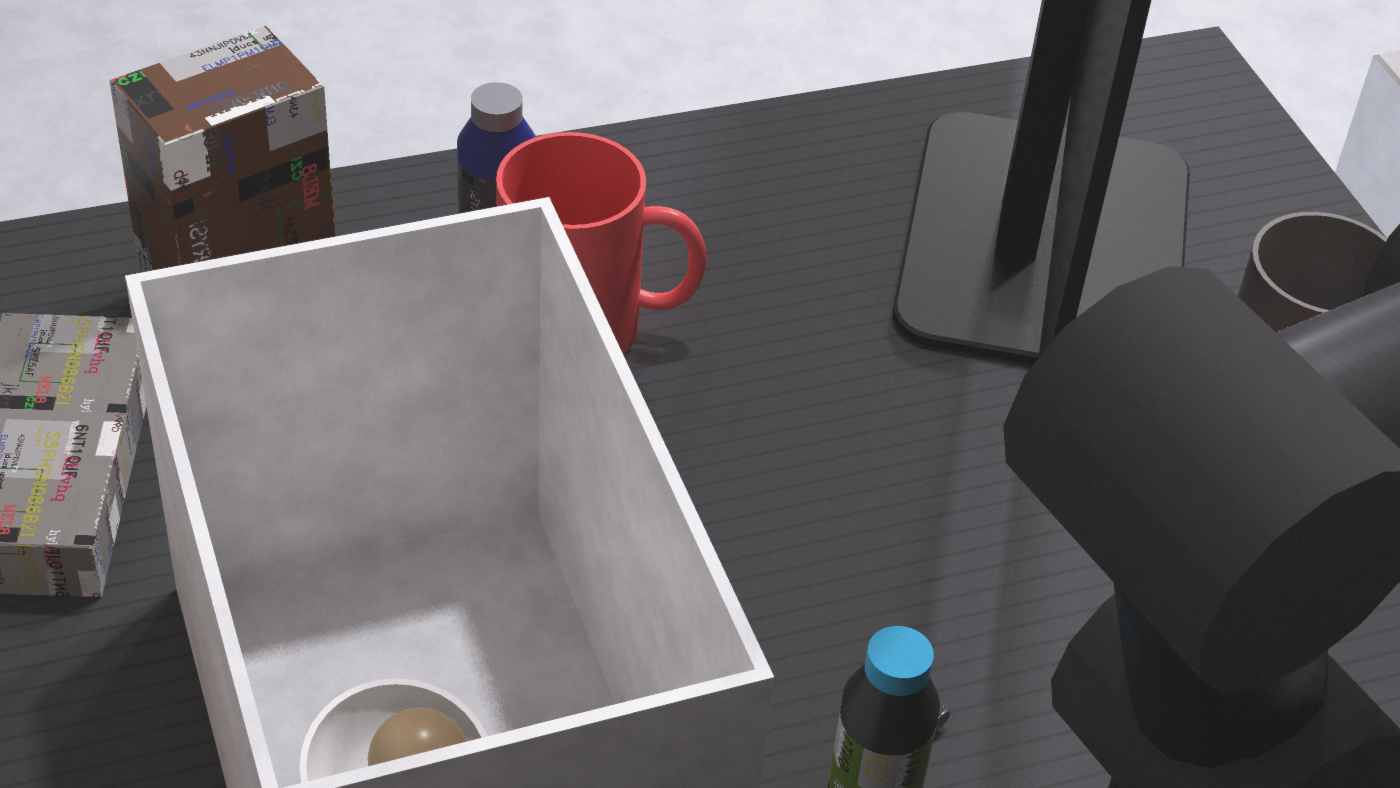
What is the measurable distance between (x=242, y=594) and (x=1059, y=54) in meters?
0.539

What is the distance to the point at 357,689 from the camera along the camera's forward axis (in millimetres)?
1069

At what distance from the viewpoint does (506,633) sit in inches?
46.45

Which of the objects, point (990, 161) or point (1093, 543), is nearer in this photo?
point (1093, 543)

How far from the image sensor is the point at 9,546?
115.6 centimetres

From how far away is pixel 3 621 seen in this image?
1.171 meters

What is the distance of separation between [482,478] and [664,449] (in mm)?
248

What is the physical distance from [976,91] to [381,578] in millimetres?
567

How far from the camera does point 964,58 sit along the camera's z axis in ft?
10.116

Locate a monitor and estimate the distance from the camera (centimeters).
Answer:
(1007, 234), 138.7 centimeters

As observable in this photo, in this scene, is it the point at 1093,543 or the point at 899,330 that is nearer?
the point at 1093,543

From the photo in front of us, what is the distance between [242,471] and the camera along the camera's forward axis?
114.1 cm

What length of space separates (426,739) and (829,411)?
0.372 m

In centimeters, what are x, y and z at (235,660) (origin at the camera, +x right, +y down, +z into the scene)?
(-18.0, 10.3, 88.7)

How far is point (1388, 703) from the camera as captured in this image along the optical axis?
46.62 inches

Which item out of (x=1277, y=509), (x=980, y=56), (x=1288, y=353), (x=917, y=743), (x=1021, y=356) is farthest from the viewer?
(x=980, y=56)

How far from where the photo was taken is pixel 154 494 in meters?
1.237

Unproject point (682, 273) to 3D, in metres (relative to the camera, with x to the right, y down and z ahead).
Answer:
(-0.011, -0.073, 1.386)
